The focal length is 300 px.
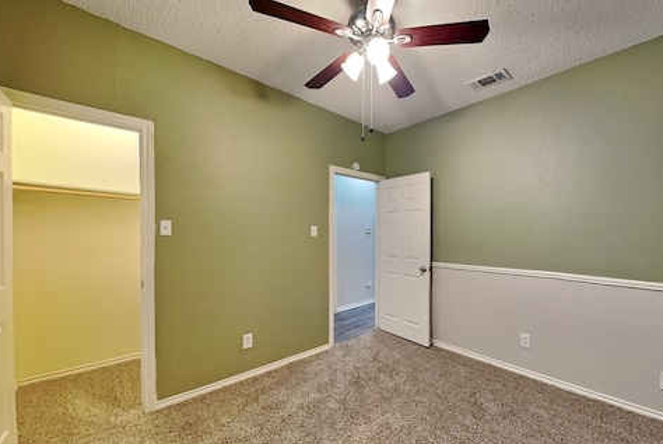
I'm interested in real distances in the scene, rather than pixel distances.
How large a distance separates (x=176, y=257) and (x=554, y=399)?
121 inches

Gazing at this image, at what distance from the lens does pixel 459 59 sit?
7.34ft

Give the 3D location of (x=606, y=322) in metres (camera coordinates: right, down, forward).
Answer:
(2.10, 0.76, 1.94)

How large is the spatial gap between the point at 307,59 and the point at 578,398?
3363mm

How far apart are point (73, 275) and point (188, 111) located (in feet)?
5.97

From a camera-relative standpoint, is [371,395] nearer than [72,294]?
Yes

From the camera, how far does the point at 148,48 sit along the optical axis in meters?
2.36

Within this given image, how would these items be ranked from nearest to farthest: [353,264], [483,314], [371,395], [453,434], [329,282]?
[453,434] → [371,395] → [483,314] → [329,282] → [353,264]

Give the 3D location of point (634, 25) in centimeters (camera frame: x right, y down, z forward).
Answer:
(199, -128, 171)

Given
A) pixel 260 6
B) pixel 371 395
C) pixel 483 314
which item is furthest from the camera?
pixel 483 314

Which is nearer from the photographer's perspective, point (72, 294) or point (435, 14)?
point (435, 14)

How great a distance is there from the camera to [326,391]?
2352 mm

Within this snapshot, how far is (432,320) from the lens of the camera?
3.20 m

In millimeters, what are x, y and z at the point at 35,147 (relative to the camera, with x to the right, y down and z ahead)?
(-2385, -604, 2866)

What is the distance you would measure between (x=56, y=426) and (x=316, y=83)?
282 centimetres

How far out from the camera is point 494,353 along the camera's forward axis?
103 inches

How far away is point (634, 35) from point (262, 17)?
2.50 meters

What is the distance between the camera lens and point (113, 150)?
3191 mm

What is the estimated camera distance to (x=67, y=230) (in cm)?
296

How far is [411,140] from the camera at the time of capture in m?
3.52

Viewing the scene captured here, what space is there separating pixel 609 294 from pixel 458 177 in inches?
65.2

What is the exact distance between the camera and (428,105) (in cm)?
302
